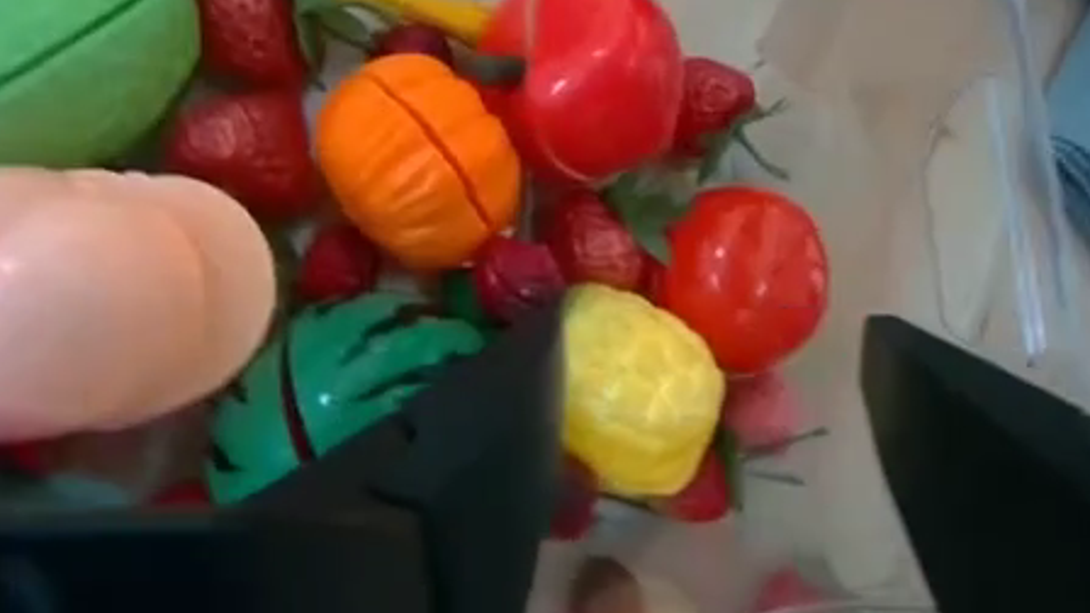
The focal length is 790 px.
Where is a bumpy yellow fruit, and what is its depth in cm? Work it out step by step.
Position in the image: (638, 387)
Edge pixels: (640, 497), (644, 300)
Span in the image = sqrt((644 - 640)**2 + (497 - 300)**2) = 197 px
Actual span ~ 4.8 cm
Distance = focal length * actual span / span in the image = 790 * 4.8 / 197 = 19.2 cm
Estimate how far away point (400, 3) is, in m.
0.204
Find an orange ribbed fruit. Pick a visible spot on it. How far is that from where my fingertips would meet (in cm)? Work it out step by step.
Where the fingertips would meet: pixel (717, 347), depth ~ 11.0 cm
Orange ribbed fruit: pixel (414, 159), depth ~ 17.1 cm
Ahead = object depth - fingertip depth = 17.1 - 11.0 = 6.1 cm
Right of the fingertips ~ -6.0 cm
Down from the fingertips ~ -3.0 cm
Straight-line distance = sqrt(ahead**2 + right**2 + down**2) = sqrt(6.1**2 + (-6.0)**2 + (-3.0)**2) = 9.1 cm
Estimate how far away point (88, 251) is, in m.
0.135
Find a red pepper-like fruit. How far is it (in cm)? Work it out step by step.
Position in the image: (592, 66)
Edge pixels: (506, 102), (678, 39)
Span in the image = sqrt((678 - 506)**2 + (102 - 39)**2) = 183 px
Actual span ~ 4.8 cm
Distance = focal length * actual span / span in the image = 790 * 4.8 / 183 = 20.7 cm
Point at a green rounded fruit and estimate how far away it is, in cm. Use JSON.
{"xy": [18, 35], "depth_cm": 14.9}
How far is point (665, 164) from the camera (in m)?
0.248
